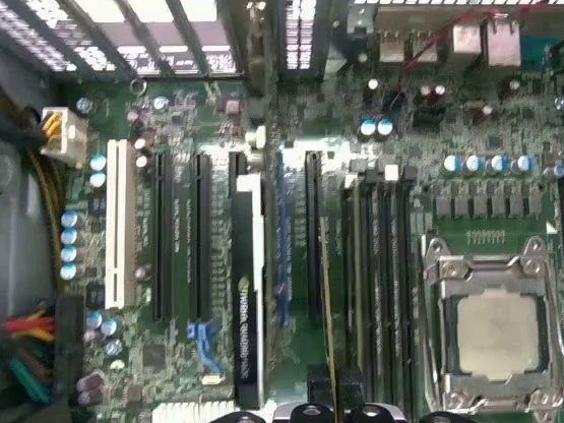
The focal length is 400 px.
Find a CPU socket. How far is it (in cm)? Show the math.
Location: (496, 330)
Endpoints: (494, 256), (496, 411)
Apparent span = √((496 − 494)² + (411 − 256)²) = 155 px
True span ≈ 8.3 cm
Distance from the camera = focal length × true span / apparent span = 400 × 8.3 / 155 = 21.4 cm
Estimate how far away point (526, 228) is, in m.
0.224
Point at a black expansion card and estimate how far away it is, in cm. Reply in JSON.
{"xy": [248, 285], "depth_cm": 14.9}
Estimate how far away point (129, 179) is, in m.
0.209
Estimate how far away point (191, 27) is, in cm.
17.6
